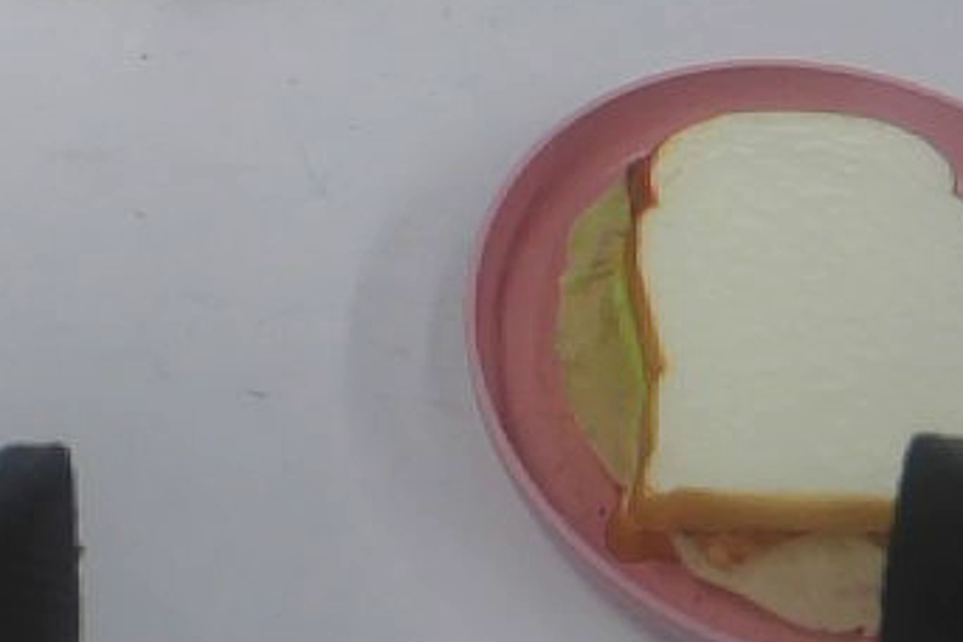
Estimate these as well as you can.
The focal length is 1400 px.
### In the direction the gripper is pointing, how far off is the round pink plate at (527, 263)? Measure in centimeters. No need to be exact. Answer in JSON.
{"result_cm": 29}

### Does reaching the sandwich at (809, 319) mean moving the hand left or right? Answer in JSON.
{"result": "right"}

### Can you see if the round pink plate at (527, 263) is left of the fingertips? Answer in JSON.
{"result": false}

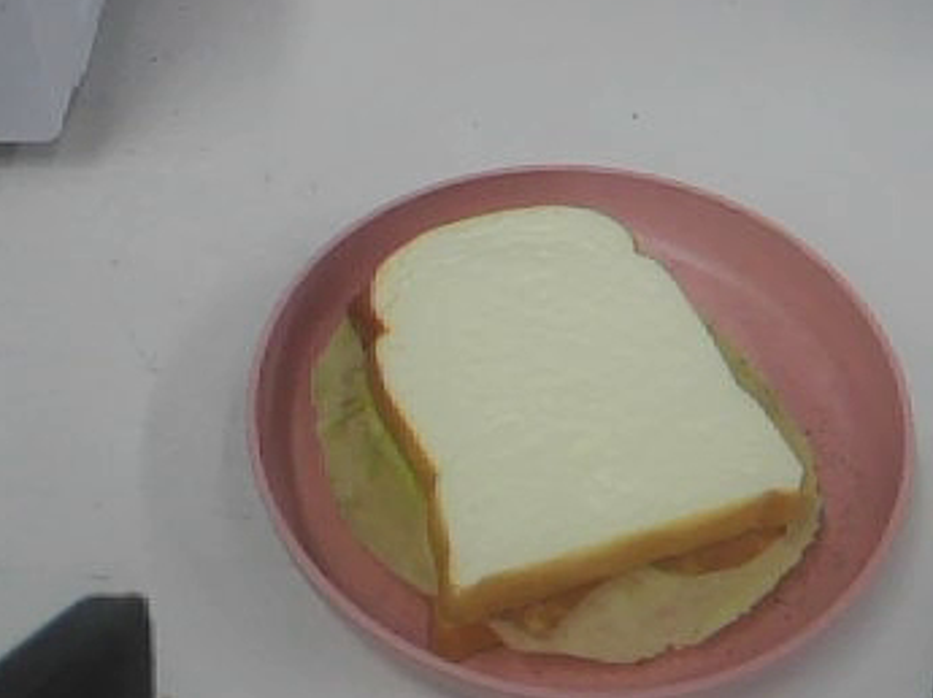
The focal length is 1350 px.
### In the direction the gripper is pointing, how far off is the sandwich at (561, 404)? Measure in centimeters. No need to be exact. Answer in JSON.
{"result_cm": 26}

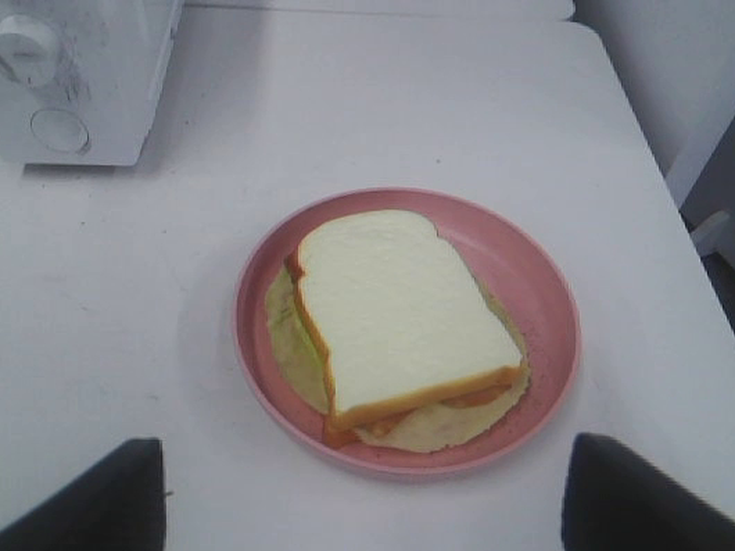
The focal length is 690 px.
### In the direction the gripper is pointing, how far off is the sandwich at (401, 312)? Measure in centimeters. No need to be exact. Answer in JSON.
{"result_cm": 26}

